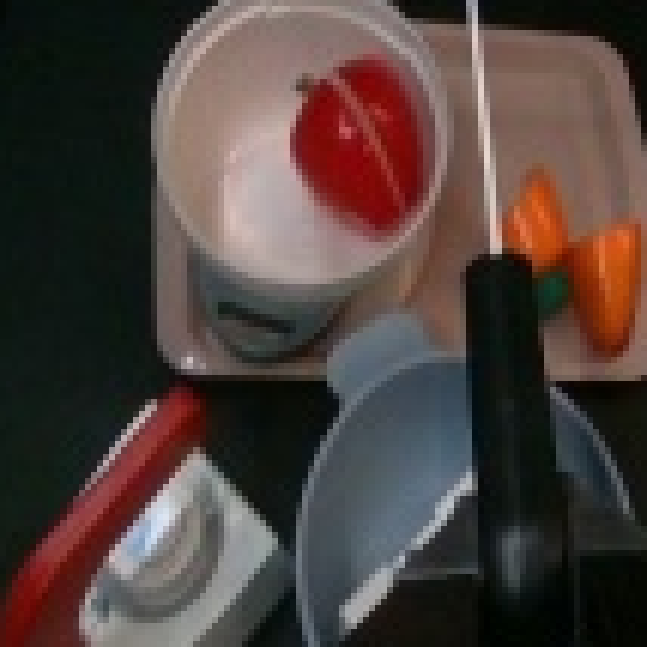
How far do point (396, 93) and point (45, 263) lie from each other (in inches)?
5.99

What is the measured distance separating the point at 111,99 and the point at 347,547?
199 millimetres

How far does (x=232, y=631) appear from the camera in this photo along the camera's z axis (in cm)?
33.8

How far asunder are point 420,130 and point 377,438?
0.110m

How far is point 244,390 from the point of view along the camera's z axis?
391 mm

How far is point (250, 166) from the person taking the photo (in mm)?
424

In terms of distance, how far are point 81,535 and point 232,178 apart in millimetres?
161

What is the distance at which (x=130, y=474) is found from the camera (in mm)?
299

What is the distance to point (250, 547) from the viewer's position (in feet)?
1.119

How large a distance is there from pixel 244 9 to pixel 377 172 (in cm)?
7.7

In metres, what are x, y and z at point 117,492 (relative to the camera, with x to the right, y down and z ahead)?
(-0.060, 0.038, 0.298)

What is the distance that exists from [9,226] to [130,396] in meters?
0.079

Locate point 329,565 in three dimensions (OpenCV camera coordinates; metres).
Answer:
(0.003, 0.062, 0.326)

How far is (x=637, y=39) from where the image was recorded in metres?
0.461

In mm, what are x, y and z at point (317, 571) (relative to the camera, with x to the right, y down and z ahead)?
(-2, 62, 319)

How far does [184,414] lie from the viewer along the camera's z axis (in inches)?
12.12

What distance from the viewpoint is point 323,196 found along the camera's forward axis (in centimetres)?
41.0

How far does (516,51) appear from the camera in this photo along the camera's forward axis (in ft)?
1.498
